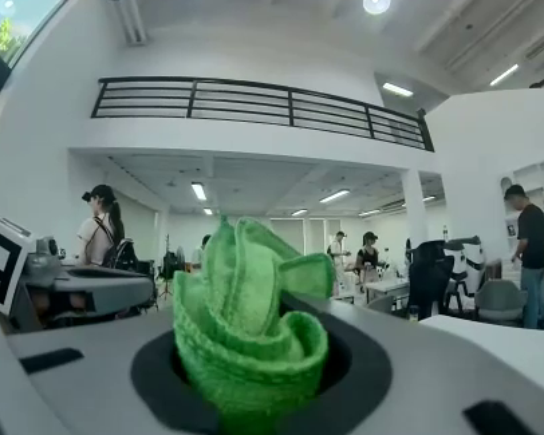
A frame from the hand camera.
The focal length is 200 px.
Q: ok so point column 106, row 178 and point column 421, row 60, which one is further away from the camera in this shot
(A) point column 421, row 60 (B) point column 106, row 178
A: A
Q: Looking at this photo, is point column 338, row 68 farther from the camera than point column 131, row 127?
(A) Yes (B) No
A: A
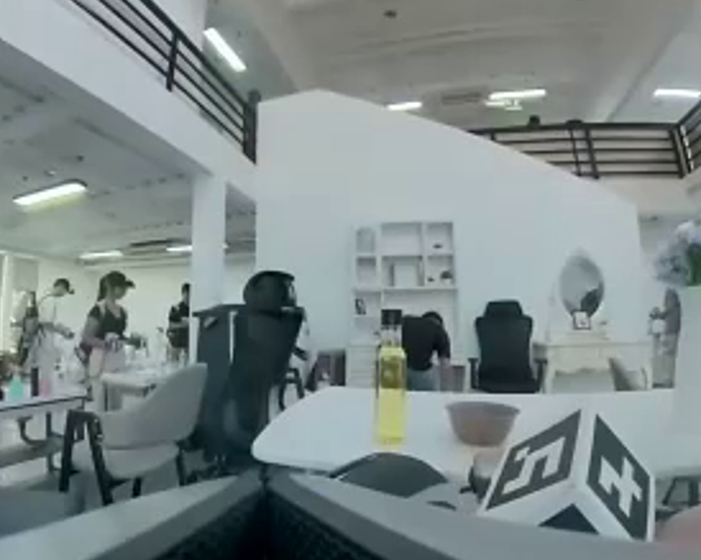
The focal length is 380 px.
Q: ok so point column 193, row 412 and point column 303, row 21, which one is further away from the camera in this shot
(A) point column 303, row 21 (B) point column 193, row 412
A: A
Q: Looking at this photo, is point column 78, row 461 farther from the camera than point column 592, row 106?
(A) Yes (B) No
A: B
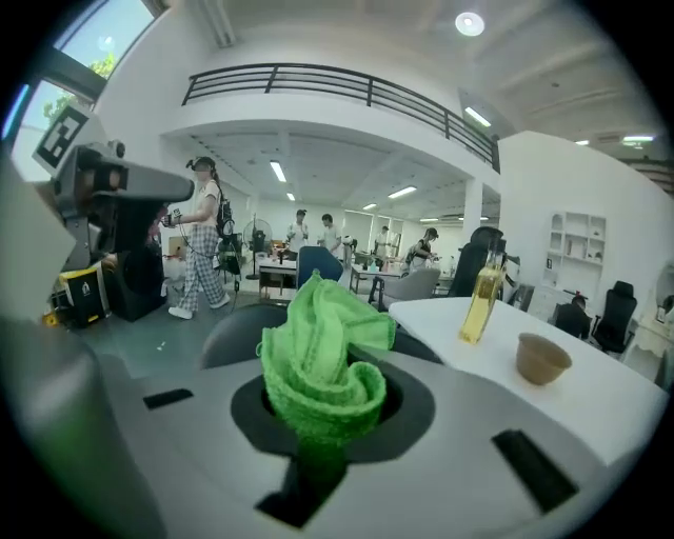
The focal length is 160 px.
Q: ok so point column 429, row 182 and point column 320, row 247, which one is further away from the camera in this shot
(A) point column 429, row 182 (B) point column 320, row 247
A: A
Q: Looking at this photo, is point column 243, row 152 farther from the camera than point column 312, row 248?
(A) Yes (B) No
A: A
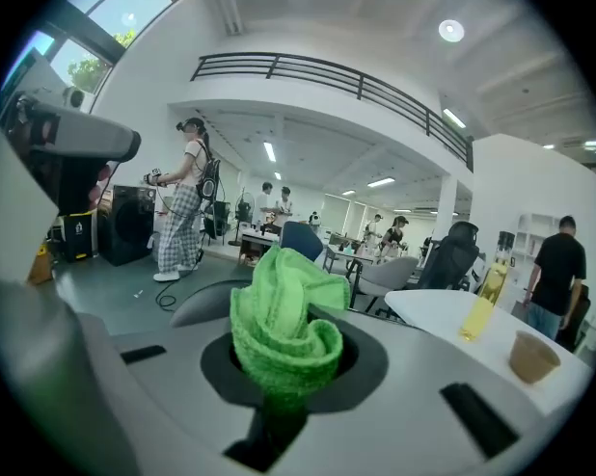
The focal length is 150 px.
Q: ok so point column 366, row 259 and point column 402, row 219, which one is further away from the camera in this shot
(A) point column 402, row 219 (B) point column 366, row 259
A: A
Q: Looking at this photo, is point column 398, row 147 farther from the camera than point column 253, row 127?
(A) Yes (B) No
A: B
